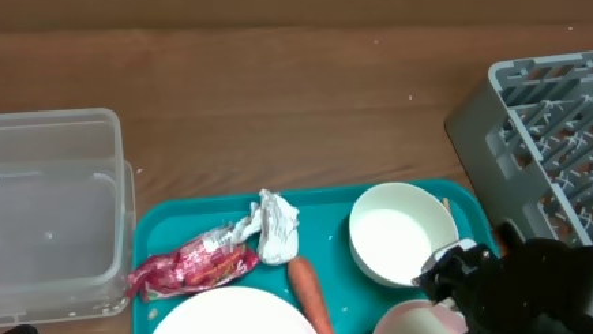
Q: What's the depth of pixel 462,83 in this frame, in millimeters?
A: Approximately 680 millimeters.
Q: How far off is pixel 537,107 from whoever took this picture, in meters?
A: Approximately 0.631 meters.
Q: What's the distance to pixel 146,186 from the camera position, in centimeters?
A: Approximately 51.8 centimeters.
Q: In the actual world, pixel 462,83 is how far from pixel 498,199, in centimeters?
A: Approximately 20.8 centimeters.
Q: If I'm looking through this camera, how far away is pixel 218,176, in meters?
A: Approximately 0.539 meters.
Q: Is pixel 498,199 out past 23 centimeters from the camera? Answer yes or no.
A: Yes.
